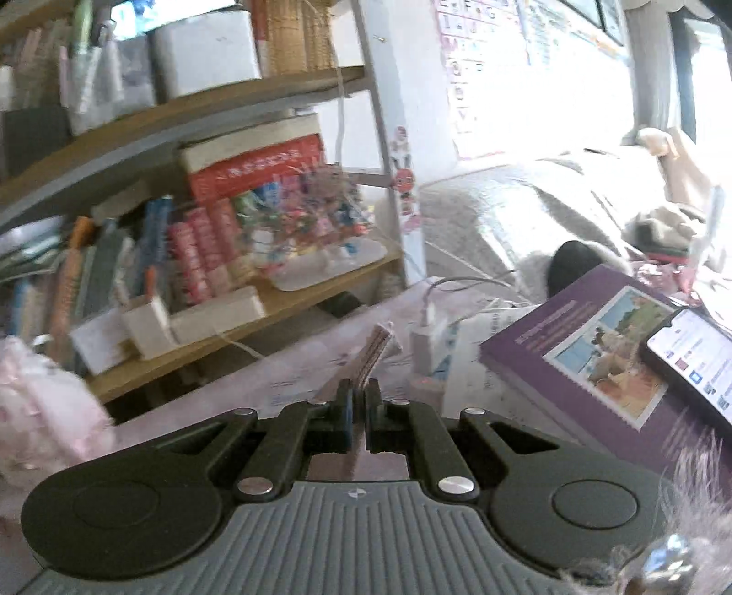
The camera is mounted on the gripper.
Estimate the distance that separates the spot at pixel (x=261, y=33) and the spot at pixel (x=594, y=237).
a: 0.998 meters
b: 0.489 meters
a
What's the depth of the spot at pixel (x=261, y=33) in this frame?
a: 0.296 meters
b: 0.204 meters
a
Depth check: which is nearer the camera, the spot at pixel (x=593, y=327) or the spot at pixel (x=594, y=237)?
a: the spot at pixel (x=593, y=327)
b: the spot at pixel (x=594, y=237)
a
Out of the spot at pixel (x=422, y=460) and the spot at pixel (x=567, y=407), which is closer in?
a: the spot at pixel (x=567, y=407)
b: the spot at pixel (x=422, y=460)
b
What's the range from the camera to the spot at pixel (x=398, y=216)?
a: 0.697 meters
b: 1.058 meters
c: 0.460 meters
c
